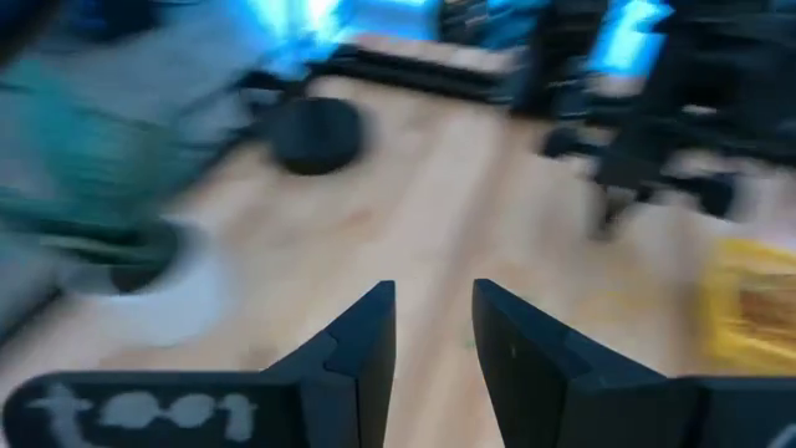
Operator: Estimate depth: the white plant pot near (158, 316). (in millimetres) Number only.
Robot: 328
Operator: Estimate depth: the shallow yellow plastic bin near (750, 275). (in millimetres) Number only.
Robot: 374
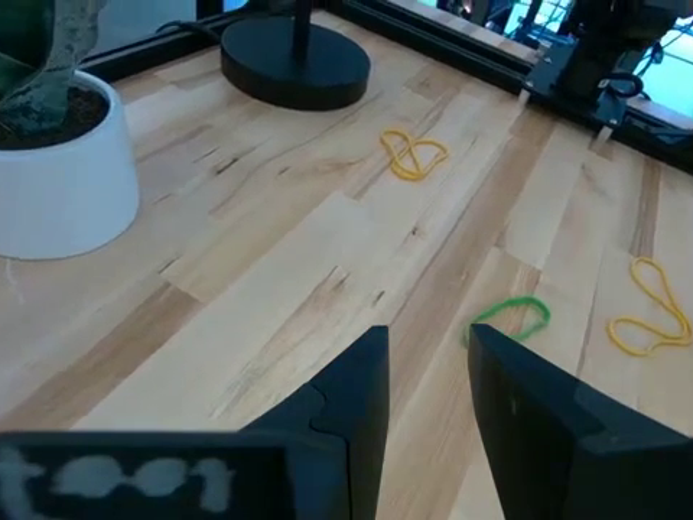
Operator: Estimate depth: the white plant pot near (44, 202). (in millimetres) Number only.
Robot: 249
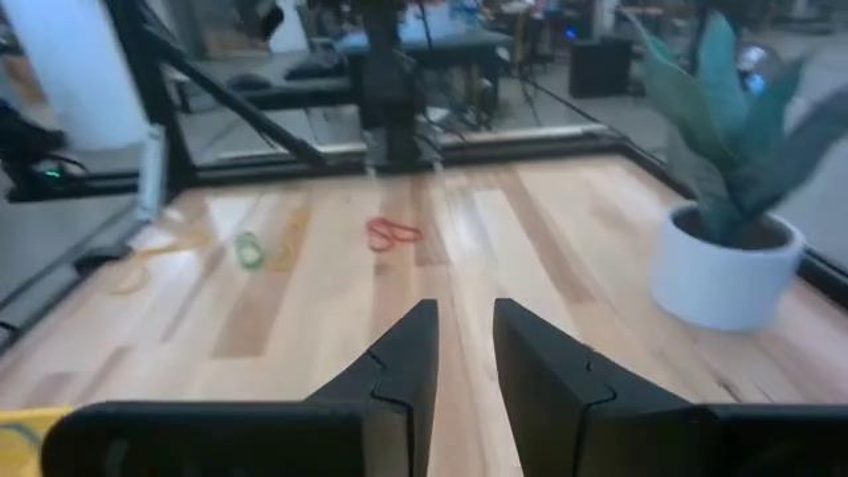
Operator: Estimate depth: the shallow yellow plastic bin near (24, 424). (in millimetres) Number only.
Robot: 243
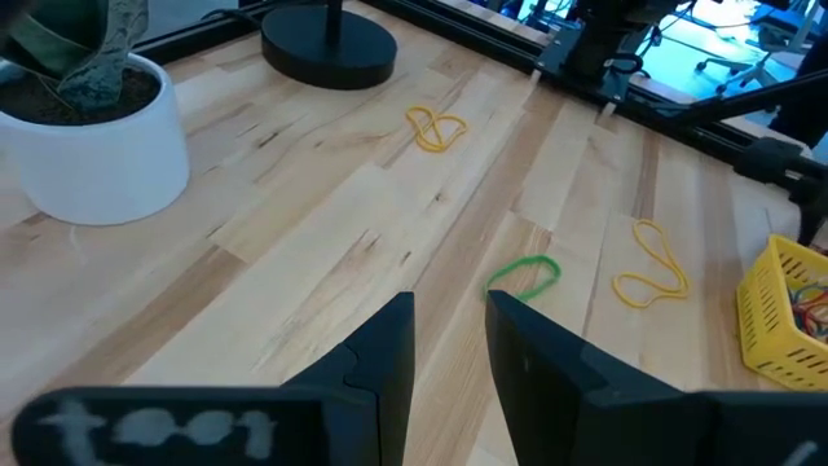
Operator: Estimate depth: the shallow yellow plastic bin near (783, 354). (in millimetres) Number only.
Robot: 287
